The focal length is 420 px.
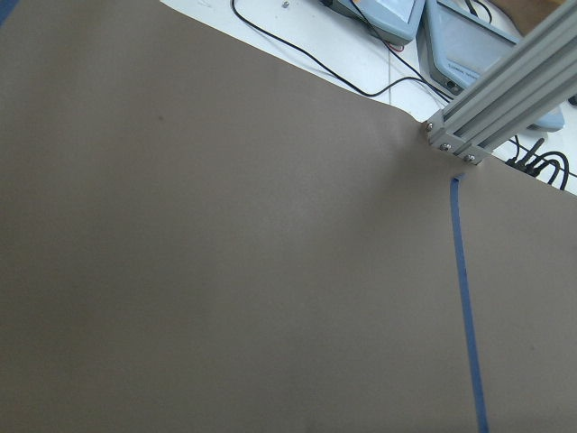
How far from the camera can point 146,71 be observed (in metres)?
0.317

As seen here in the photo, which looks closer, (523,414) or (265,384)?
(265,384)

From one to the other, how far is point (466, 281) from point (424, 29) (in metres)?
0.546

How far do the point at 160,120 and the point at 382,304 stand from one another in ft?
0.701

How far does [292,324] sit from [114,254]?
0.120m

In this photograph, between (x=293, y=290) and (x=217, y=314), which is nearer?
(x=217, y=314)

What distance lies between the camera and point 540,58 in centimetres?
32.7

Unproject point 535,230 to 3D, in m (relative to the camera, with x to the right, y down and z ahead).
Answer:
(0.263, 0.012, 0.446)

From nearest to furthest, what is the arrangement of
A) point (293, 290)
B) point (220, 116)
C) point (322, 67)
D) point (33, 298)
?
point (33, 298)
point (293, 290)
point (220, 116)
point (322, 67)

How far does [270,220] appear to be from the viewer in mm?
307

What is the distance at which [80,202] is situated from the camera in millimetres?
253

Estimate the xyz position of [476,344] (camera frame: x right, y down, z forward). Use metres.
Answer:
(0.152, 0.102, 0.340)

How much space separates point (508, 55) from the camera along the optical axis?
351 millimetres

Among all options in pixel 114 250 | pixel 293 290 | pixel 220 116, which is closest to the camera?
pixel 114 250

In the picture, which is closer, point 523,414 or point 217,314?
point 217,314

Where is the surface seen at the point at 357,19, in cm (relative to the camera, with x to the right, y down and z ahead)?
(10.9, -31.9, 66.9)

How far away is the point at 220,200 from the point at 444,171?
9.48 inches

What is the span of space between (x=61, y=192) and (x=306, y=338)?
0.178 meters

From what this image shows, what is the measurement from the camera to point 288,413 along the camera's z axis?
0.826 ft

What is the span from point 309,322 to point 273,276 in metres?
0.039

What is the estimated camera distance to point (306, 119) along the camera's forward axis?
1.212ft

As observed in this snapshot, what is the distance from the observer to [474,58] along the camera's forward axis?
2.393 feet

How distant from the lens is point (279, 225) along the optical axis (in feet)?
1.013
